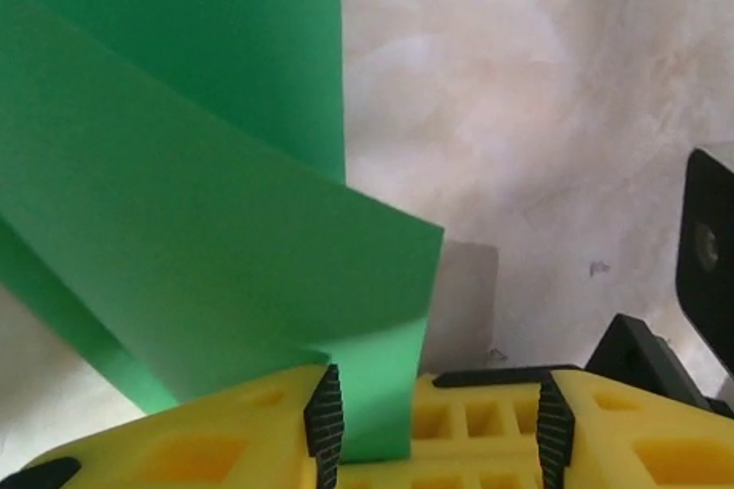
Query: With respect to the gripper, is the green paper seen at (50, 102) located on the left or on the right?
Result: Left
